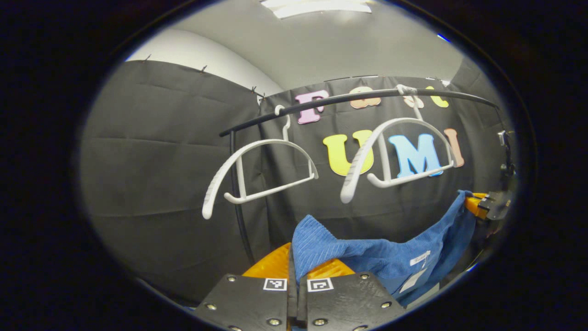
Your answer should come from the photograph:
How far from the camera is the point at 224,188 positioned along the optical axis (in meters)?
0.864

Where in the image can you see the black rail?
[349,97]

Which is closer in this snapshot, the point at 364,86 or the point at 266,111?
the point at 364,86

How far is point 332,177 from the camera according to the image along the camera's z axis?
0.830m

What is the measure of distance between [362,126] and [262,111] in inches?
36.67

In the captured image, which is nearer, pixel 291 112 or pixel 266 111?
pixel 291 112

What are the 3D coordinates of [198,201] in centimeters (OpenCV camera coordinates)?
(-53.7, 22.4, 67.9)

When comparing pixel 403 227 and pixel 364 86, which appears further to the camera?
pixel 364 86

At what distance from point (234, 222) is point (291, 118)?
3.249 ft

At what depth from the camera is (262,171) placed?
1118 mm

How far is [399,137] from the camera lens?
0.701 m

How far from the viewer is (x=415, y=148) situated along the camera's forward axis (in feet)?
2.103

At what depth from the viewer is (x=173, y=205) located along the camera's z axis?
21.25 inches

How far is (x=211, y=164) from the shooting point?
2.643ft

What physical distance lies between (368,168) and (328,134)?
0.382 m

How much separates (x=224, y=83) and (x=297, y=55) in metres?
1.694

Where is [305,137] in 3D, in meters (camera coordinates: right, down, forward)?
(0.082, -0.235, 1.035)

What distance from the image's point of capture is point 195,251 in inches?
21.54
